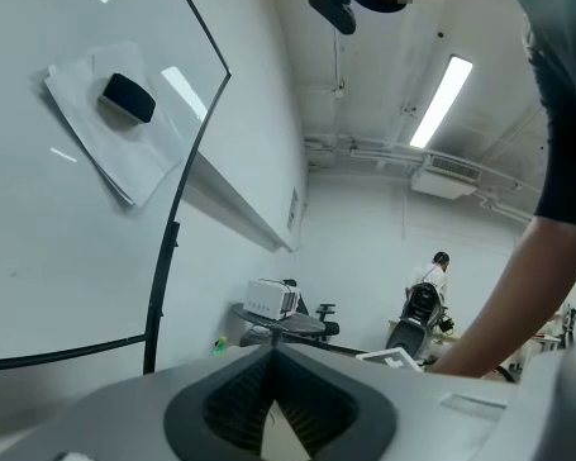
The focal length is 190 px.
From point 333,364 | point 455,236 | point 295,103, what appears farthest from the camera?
point 455,236

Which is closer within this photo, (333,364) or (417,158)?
(333,364)

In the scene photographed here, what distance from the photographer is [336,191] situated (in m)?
3.403

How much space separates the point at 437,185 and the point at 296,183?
2322 millimetres

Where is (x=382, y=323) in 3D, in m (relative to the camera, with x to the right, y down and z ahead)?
(1.544, 1.454, 2.663)

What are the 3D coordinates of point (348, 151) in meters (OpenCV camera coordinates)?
(0.962, -1.269, 2.914)

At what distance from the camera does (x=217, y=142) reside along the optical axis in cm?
83.2

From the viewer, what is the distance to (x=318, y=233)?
3.246 metres

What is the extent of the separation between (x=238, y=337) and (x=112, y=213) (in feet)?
5.925

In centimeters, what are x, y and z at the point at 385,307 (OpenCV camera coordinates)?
(158.4, 119.5, 273.0)

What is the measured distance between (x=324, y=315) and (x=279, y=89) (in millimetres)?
2854

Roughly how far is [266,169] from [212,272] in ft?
2.968

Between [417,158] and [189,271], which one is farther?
[417,158]

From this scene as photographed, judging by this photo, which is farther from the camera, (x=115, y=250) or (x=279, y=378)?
(x=115, y=250)

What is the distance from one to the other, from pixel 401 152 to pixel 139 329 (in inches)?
139.15

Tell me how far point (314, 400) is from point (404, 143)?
337.0cm

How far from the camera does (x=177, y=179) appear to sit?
17.98 inches

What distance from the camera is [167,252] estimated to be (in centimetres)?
44.5

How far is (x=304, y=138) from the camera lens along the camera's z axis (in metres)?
2.856

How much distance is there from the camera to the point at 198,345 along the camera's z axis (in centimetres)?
106.3

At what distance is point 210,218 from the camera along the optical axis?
1140 mm

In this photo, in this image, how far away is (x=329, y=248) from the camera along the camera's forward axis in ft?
10.314

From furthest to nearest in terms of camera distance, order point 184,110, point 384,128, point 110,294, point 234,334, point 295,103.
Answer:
point 384,128 > point 295,103 > point 234,334 > point 184,110 > point 110,294
